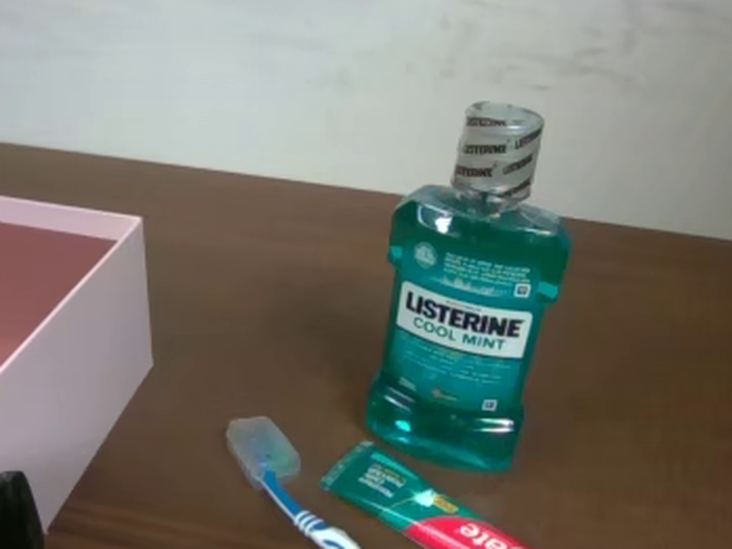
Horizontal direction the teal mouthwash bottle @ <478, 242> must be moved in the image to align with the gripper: left.
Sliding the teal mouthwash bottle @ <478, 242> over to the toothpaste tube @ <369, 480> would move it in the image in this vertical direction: down.
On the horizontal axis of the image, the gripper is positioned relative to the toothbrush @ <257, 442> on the right.
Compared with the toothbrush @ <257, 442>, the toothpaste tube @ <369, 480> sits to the right in the photo.
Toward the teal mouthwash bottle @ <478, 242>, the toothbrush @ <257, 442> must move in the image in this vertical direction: up.
